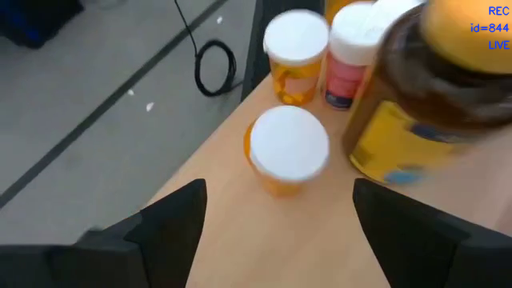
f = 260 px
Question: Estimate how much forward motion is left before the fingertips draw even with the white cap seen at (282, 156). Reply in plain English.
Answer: The fingertips would draw level with the white cap seen at (282, 156) after a forward move of 1.4 inches.

